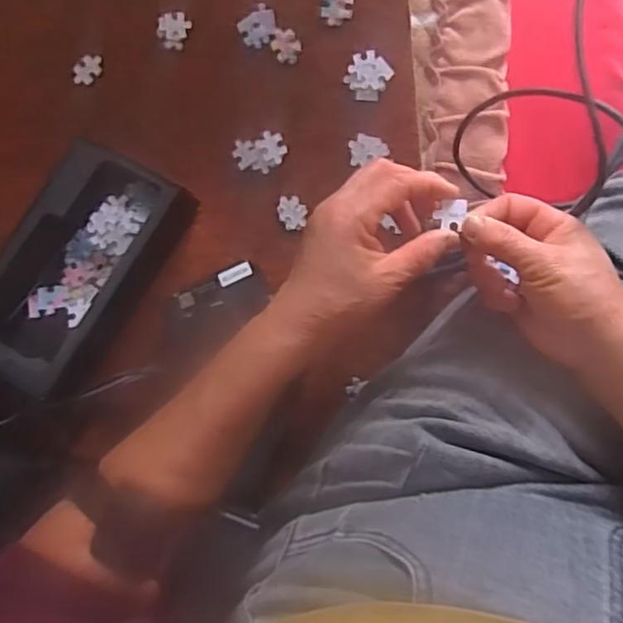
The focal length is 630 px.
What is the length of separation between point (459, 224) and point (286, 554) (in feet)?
0.748

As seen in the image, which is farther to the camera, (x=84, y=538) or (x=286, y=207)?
(x=286, y=207)

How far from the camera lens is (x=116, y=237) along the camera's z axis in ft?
1.677

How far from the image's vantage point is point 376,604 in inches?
13.16

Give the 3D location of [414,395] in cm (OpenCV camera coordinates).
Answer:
(7.1, 5.4, 42.8)

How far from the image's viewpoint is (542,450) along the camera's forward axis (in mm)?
378

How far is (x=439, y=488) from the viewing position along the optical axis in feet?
1.271

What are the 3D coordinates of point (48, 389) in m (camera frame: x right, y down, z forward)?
(-0.185, 0.052, 0.481)

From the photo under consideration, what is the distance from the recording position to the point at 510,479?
0.381 meters

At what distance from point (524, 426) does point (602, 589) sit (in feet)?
0.306

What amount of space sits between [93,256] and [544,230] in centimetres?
34.9

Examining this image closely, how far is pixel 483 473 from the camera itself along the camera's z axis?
38.0cm

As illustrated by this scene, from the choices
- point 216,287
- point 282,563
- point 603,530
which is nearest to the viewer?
point 603,530

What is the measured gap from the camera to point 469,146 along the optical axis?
468mm

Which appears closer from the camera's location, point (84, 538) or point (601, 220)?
point (84, 538)

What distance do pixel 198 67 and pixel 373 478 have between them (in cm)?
35.0

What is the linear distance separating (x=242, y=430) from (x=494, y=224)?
0.197 metres

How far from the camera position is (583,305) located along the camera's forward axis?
0.354 m

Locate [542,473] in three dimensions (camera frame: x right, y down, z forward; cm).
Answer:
(14.0, 9.6, 38.2)

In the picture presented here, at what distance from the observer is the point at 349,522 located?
0.392 m

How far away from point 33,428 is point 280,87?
1.052ft

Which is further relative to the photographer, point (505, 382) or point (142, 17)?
point (142, 17)

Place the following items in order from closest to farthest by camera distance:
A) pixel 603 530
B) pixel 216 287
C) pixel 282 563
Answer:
pixel 603 530
pixel 282 563
pixel 216 287
